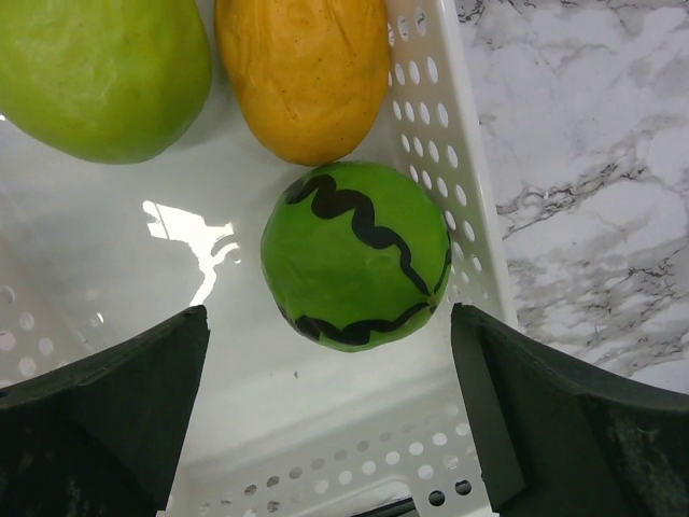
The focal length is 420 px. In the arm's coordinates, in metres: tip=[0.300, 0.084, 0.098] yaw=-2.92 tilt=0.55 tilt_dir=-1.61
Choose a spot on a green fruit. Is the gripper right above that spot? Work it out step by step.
Green fruit: pixel (355, 245)
Going straight down, the gripper lands at: (329, 311)
Offset right in the image ≈ 0.010 m
Offset up in the image ≈ 0.024 m
Image right, in the arm's axes = (cos(yaw), sin(yaw)) = (cos(-2.92), sin(-2.92)) = (-0.976, -0.220)
Image up, in the arm's axes = (-sin(yaw), cos(yaw)) = (0.220, -0.976)
Move = offset right × image right + offset up × image up = 0.010 × (-0.976, -0.220) + 0.024 × (0.220, -0.976) = (-0.004, -0.026) m
New position = tip + move = (0.300, 0.084) + (-0.004, -0.026) = (0.296, 0.058) m
Length of the move = √((-0.004)² + (-0.026)²) = 0.026 m
Lined up (within 0.02 m)? 0.026 ≥ 0.02, so no
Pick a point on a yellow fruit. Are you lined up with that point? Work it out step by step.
Yellow fruit: pixel (307, 61)
Going straight down, the gripper lands at: (329, 311)
Offset right in the image ≈ -0.002 m
Offset up in the image ≈ 0.085 m
Image right, in the arm's axes = (cos(yaw), sin(yaw)) = (cos(-2.92), sin(-2.92)) = (-0.976, -0.220)
Image up, in the arm's axes = (-sin(yaw), cos(yaw)) = (0.220, -0.976)
Move = offset right × image right + offset up × image up = -0.002 × (-0.976, -0.220) + 0.085 × (0.220, -0.976) = (0.021, -0.083) m
New position = tip + move = (0.300, 0.084) + (0.021, -0.083) = (0.321, 0.001) m
Length of the move = √(0.021² + (-0.083)²) = 0.086 m
Lined up (within 0.02 m)? 0.086 ≥ 0.02, so no
